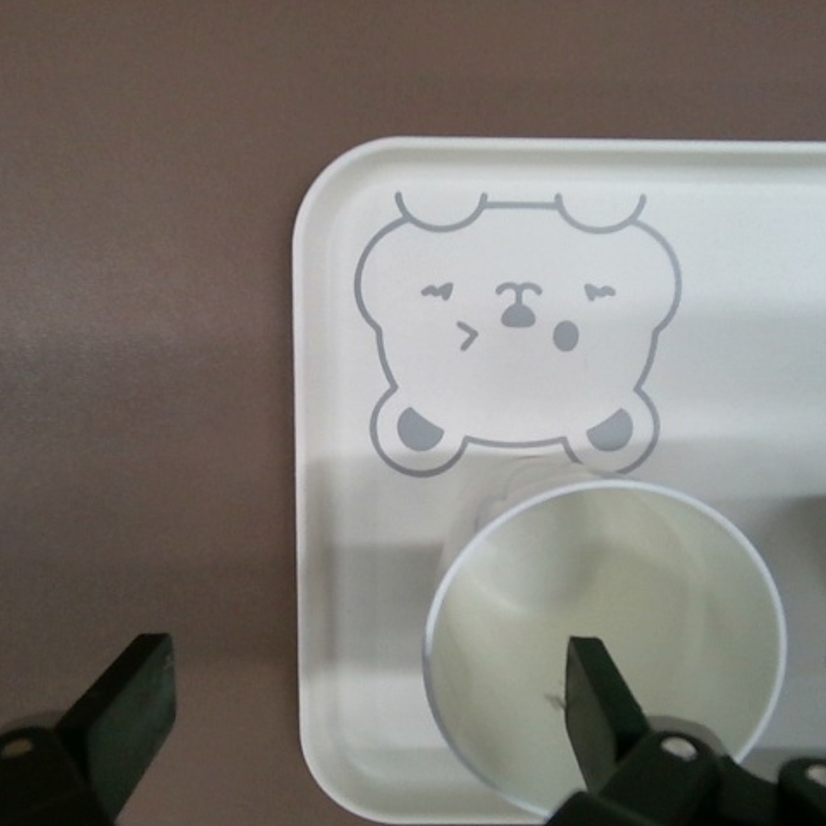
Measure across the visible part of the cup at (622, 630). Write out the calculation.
Real span ≈ 7.7 cm
Edges: (425, 688), (775, 587)
Apparent span = √((775 - 425)² + (688 - 587)²) = 364 px
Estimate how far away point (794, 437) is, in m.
0.22
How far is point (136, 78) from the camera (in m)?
0.21
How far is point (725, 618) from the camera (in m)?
0.16
